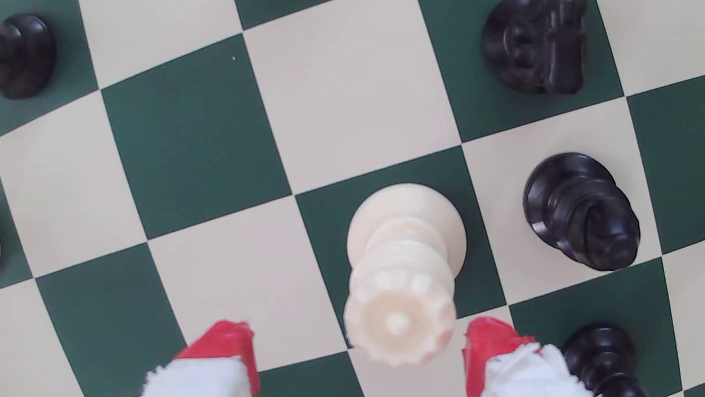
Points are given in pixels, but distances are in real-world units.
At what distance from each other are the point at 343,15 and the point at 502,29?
3.4cm

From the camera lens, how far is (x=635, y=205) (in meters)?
0.146

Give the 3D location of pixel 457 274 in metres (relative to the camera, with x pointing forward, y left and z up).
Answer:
(0.153, -0.023, -0.017)

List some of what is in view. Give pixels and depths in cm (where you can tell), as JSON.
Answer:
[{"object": "black bishop", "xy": [579, 213], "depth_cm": 12.3}, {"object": "black knight", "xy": [539, 39]}, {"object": "black pawn", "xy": [604, 369], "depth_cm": 14.1}]

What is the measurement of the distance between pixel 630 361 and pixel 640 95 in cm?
6.0

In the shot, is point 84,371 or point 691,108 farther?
point 84,371

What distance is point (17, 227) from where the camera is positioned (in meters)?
0.162

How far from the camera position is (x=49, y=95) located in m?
0.154

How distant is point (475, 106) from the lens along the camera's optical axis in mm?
146

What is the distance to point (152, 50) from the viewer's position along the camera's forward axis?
5.90 inches

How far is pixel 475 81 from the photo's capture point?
0.145 m

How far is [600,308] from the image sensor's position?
0.496 ft

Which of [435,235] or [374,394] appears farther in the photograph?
[374,394]

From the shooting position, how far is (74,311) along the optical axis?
0.540ft

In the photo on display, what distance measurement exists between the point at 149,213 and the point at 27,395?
7.2 cm

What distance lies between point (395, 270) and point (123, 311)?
0.089 meters

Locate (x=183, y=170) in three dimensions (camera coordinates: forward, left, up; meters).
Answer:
(0.154, 0.038, 0.006)
